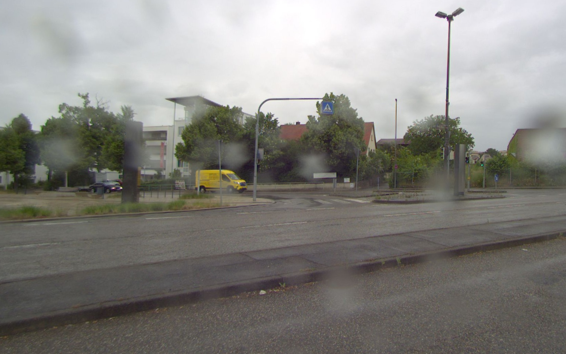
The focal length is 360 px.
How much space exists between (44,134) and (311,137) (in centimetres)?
4208

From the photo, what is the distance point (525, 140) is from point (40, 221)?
266 feet

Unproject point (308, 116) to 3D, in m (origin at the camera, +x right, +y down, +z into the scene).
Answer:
(3.13, -7.28, 44.67)

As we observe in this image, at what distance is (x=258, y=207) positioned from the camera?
14.2m

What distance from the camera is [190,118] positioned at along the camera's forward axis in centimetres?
2842

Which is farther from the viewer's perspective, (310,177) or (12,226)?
(310,177)

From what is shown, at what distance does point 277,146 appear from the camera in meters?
49.0

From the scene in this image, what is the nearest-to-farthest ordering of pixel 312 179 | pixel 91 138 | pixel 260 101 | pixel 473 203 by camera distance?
pixel 473 203 < pixel 260 101 < pixel 312 179 < pixel 91 138

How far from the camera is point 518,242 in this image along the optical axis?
22.9ft

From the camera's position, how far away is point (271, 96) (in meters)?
23.3

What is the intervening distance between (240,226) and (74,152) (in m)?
34.4

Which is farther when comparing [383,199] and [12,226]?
[383,199]

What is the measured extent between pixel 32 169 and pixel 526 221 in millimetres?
86243

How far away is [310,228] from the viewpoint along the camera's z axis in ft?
28.5

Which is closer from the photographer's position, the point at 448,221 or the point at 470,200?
the point at 448,221

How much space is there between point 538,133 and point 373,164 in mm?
42209

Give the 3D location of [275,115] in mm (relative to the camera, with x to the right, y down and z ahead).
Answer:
(-1308, -11154, 68066)

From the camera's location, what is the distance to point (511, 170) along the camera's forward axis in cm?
3868

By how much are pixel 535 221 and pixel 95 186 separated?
3058 cm

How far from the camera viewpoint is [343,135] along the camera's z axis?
41.2 meters

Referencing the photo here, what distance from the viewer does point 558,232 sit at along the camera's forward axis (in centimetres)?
798

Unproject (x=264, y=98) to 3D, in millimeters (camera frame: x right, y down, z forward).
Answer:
(-1170, -4856, 23162)

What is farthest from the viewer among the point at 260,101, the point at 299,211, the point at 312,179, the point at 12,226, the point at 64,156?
the point at 312,179
